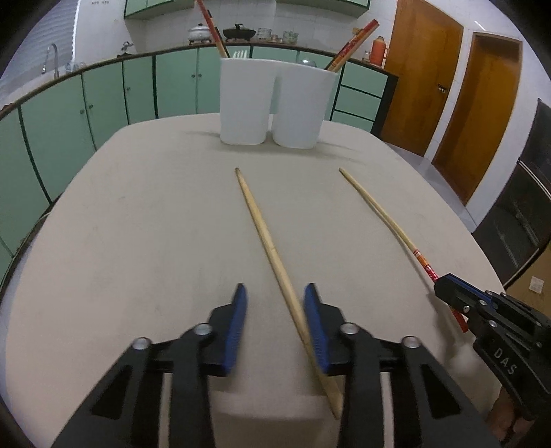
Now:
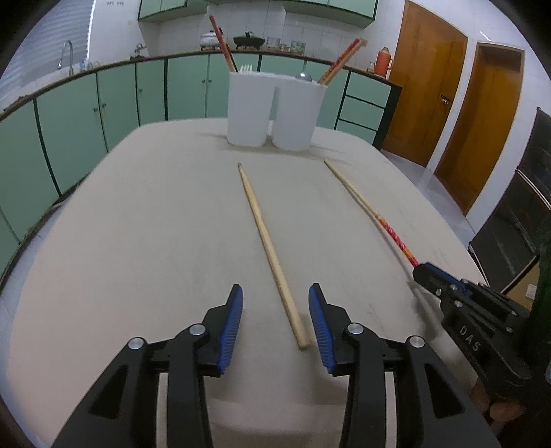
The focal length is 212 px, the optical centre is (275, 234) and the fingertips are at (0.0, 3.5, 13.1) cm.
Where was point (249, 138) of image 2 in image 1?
[246, 136]
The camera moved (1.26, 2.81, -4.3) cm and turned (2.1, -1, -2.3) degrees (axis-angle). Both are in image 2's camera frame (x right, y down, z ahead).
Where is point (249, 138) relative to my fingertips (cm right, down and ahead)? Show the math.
In image 1: (246, 136)
Lens distortion: small
Without the rotation = (246, 136) rotated by (-2.1, 1, 2.3) degrees = (254, 144)
Parallax in y = 144 - 138 = 6 px, too small to triangulate
Estimated depth ≈ 31.6 cm
Right of the camera ≈ -4.3 cm
Down from the camera ≈ -15.6 cm
From the fingertips = (right, down, depth) - fingertips = (-4.3, -15.6, 31.6) - (0.0, 3.5, 13.1) = (-4.3, -19.1, 18.5) cm
Between the fingers? no
